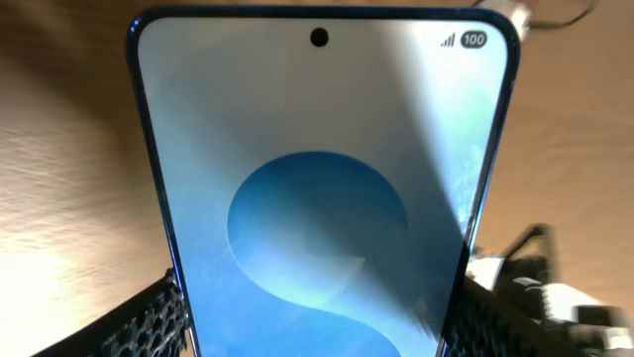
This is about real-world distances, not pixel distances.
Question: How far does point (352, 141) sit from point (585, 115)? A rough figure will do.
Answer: 823 millimetres

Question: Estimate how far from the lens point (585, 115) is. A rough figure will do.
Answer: 668 millimetres

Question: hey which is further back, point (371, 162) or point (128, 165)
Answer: point (128, 165)

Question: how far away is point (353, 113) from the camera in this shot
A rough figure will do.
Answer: 68 millimetres

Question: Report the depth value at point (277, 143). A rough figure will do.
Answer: 71 millimetres

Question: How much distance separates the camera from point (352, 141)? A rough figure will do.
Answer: 70 millimetres

